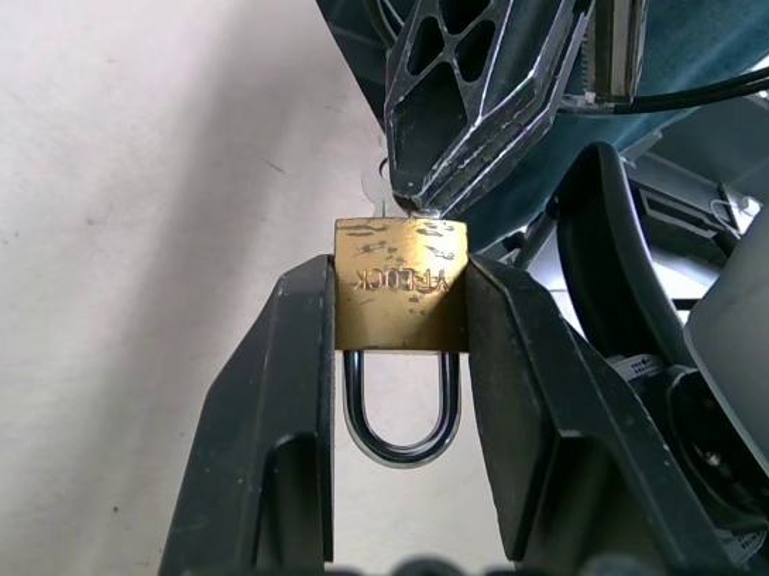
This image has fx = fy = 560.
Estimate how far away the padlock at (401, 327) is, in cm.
9.3
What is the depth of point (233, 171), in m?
0.246
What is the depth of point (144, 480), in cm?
16.5
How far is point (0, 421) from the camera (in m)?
0.157
